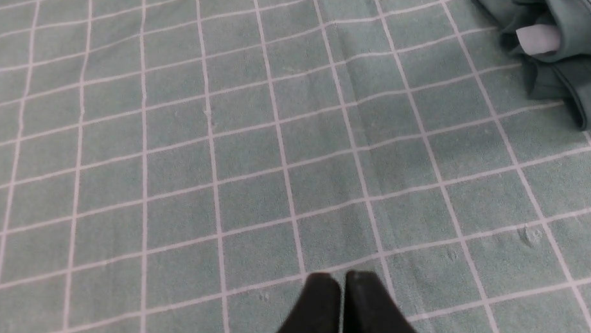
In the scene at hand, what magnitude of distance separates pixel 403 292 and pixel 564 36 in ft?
0.56

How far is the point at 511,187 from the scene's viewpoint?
344 millimetres

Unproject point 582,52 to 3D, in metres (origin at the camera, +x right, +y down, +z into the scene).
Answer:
(0.169, -0.067, 0.333)

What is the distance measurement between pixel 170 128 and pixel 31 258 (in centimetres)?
12.2

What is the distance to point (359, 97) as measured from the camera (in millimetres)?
404

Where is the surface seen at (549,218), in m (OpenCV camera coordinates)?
(0.147, 0.030, 0.328)

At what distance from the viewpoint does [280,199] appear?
1.214 ft

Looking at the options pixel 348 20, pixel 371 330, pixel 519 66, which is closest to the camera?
pixel 371 330

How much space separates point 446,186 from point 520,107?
0.08 metres

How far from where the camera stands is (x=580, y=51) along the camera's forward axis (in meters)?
0.33

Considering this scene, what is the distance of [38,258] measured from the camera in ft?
1.24

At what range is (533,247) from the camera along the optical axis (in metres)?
0.32

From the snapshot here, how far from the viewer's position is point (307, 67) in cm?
43.0

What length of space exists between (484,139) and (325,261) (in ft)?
0.43

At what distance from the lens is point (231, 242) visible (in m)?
0.36

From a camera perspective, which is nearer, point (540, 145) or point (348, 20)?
point (540, 145)

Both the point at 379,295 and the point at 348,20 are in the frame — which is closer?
the point at 379,295

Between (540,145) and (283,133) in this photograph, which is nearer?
(540,145)

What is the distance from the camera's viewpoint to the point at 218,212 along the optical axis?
14.71 inches

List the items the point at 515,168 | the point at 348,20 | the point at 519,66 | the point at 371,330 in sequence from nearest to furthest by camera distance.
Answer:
the point at 371,330
the point at 515,168
the point at 519,66
the point at 348,20

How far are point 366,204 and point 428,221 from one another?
0.128 ft

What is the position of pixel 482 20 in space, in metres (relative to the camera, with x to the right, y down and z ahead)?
(0.138, -0.108, 0.423)

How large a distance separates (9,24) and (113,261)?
0.27 metres
